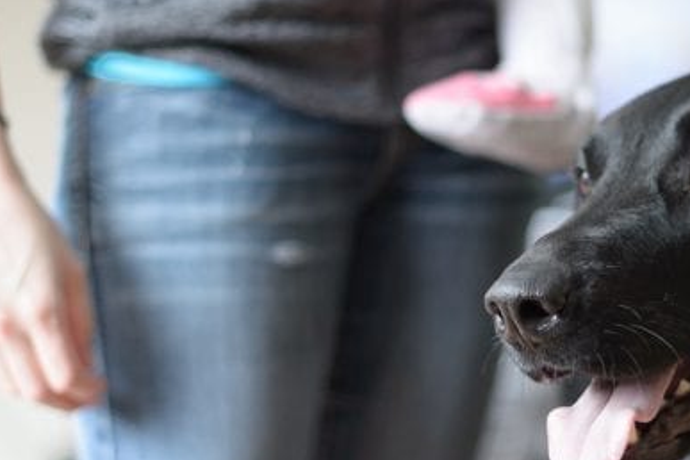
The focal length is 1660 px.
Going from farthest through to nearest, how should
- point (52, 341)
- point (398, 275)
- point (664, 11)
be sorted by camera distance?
1. point (664, 11)
2. point (398, 275)
3. point (52, 341)

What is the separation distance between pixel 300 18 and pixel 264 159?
9 cm

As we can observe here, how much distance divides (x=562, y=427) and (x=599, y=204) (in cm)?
16

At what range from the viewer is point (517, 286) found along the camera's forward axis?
979 millimetres

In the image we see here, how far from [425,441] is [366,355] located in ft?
0.24

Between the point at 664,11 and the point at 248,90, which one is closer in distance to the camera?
the point at 248,90

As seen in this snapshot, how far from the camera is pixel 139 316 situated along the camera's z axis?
3.49ft

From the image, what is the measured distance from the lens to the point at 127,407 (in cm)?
107

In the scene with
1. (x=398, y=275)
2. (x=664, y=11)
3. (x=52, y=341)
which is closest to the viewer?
(x=52, y=341)

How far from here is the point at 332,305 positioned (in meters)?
1.10

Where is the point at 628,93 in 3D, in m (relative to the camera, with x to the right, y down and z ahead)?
(0.61, -0.30, 3.54)

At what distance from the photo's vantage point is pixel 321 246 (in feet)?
3.54

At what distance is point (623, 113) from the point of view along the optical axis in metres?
1.20

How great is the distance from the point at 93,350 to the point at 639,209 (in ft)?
1.21

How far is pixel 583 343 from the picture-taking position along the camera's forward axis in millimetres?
1000

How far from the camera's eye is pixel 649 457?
3.36 ft

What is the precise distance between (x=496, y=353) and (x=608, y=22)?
2.48m

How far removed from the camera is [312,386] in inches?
42.7

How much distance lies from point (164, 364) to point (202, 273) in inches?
2.5

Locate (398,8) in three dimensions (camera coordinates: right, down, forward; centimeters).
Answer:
(4, -15, 114)

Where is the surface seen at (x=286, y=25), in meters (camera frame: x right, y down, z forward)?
(-0.04, -0.13, 1.07)

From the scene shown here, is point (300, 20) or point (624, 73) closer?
point (300, 20)
